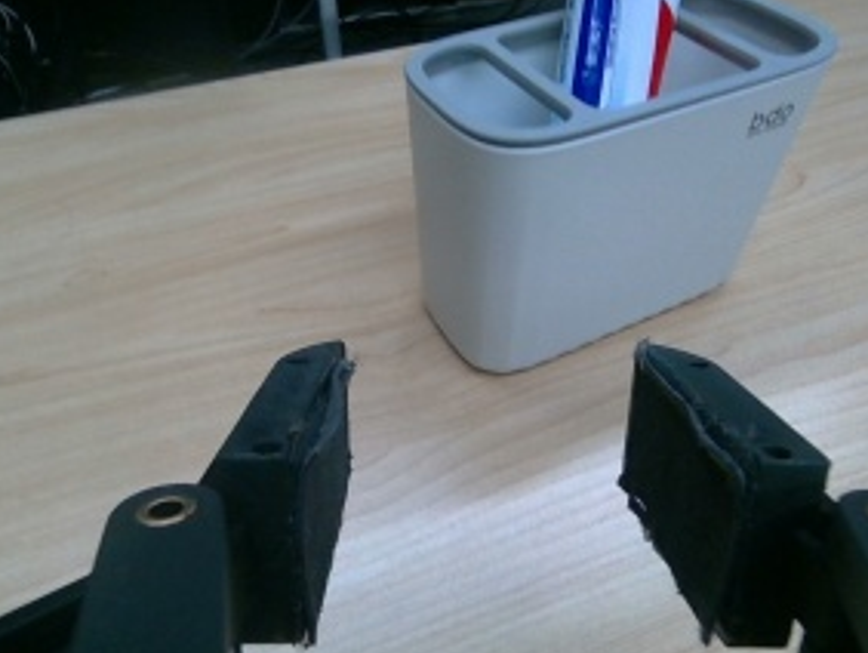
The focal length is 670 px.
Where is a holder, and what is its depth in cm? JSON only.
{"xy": [614, 201], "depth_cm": 22.8}
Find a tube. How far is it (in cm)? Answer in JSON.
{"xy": [617, 35], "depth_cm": 23.4}
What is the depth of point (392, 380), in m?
0.284
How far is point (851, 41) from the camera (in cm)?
47.9
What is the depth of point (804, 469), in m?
0.070
